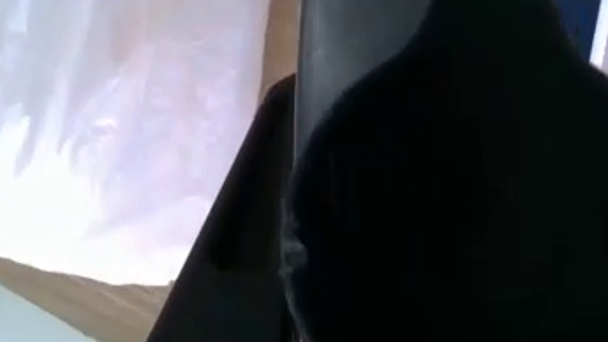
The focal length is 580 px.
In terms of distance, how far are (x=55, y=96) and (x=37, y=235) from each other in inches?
3.01

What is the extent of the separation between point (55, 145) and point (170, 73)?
0.141ft

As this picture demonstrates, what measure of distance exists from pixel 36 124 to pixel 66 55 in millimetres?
21

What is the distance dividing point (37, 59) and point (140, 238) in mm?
97

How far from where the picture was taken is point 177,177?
22.3 cm

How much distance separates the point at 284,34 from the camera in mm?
245

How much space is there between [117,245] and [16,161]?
70mm

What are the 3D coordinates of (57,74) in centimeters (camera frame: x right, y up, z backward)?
(-6.6, 2.6, -15.8)

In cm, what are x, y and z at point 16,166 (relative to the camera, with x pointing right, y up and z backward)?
(-8.2, 0.2, -17.0)

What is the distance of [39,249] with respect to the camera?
0.227 m

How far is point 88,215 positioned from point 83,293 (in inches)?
4.90

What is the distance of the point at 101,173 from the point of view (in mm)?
203

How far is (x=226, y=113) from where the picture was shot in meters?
0.225

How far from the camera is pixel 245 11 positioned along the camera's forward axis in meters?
0.215

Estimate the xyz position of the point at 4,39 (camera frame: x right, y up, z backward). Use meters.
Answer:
(-0.072, 0.032, -0.142)

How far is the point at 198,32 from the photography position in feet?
0.650

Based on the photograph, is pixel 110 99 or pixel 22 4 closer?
pixel 22 4

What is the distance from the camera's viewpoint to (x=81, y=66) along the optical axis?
16.4 cm

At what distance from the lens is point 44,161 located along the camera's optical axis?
0.588ft
